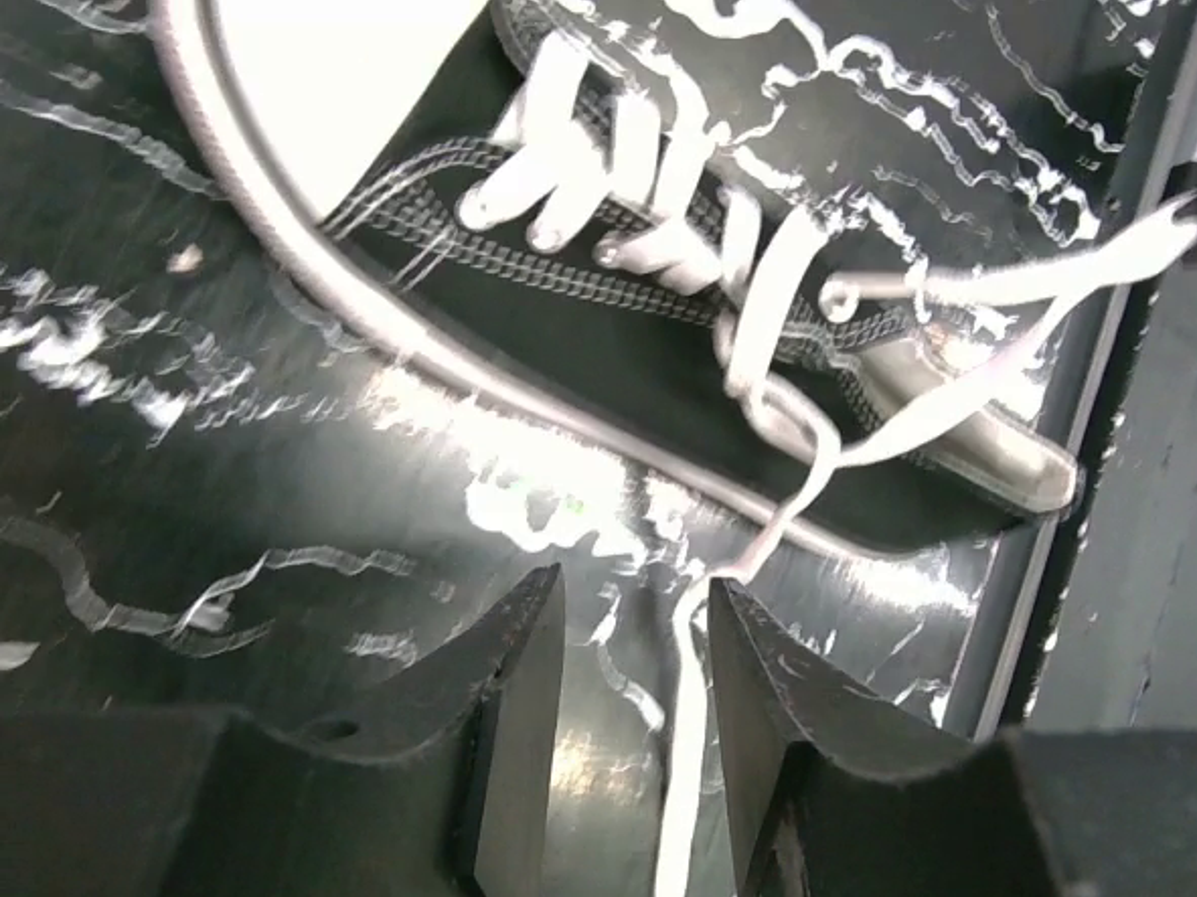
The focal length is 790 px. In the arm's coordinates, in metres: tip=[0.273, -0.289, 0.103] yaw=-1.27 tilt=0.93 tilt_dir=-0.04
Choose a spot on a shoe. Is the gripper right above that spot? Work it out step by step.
Shoe: pixel (600, 351)
Going straight down, the gripper lands at: (516, 554)
Gap right in the image: about 0.012 m
Gap up in the image: about 0.055 m
Image right, in the arm's axes = (cos(yaw), sin(yaw)) = (cos(-1.27), sin(-1.27)) = (0.296, -0.955)
Image up, in the arm's axes = (-sin(yaw), cos(yaw)) = (0.955, 0.296)
Move = gap right * image right + gap up * image up = 0.012 * (0.296, -0.955) + 0.055 * (0.955, 0.296) = (0.056, 0.005) m
New position = tip + move = (0.273, -0.289) + (0.056, 0.005) = (0.329, -0.284) m
Length of the move = sqrt(0.056^2 + 0.005^2) = 0.056 m
Lined up (within 0.02 m)? 0.056 >= 0.02, so no
